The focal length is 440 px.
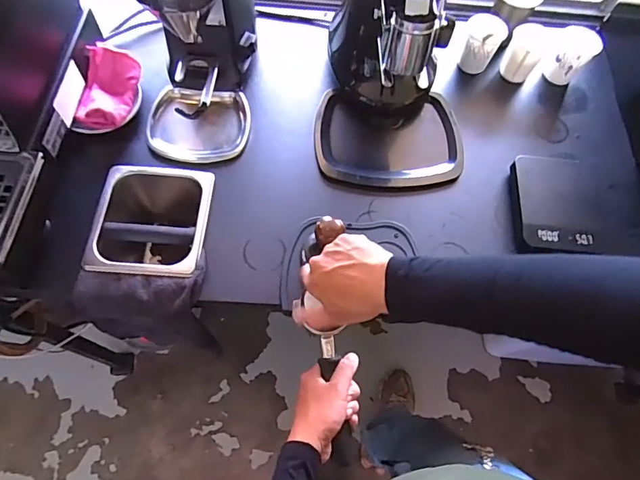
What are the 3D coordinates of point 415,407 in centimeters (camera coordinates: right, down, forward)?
(31.0, 54.6, 144.9)

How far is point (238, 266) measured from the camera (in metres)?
0.647

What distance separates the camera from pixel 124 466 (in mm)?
1377

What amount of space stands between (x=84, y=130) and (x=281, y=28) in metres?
0.414

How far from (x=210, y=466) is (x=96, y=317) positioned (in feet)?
2.934

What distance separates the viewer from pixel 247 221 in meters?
0.680

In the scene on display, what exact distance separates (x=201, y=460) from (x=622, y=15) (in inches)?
61.28

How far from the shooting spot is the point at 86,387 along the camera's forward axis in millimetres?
1451

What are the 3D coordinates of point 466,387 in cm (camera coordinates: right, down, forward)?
(50.0, 50.5, 151.8)

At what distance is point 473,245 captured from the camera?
2.251 ft

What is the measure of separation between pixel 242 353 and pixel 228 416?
7.89 inches

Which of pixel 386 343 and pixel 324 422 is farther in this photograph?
pixel 386 343

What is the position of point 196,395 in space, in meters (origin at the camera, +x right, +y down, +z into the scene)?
(-0.403, 0.509, 1.450)

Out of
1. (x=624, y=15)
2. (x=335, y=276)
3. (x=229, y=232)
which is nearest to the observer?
(x=335, y=276)

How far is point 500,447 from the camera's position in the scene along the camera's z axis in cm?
146.0

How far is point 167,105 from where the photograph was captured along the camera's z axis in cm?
74.1

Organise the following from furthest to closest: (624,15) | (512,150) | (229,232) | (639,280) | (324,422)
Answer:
(624,15), (512,150), (229,232), (324,422), (639,280)

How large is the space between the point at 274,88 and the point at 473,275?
573 millimetres

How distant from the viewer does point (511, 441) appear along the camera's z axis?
1465 mm

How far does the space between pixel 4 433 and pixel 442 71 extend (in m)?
1.618

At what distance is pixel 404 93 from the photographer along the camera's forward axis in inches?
29.89

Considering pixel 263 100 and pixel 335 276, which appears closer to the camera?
pixel 335 276

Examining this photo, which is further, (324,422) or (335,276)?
(324,422)
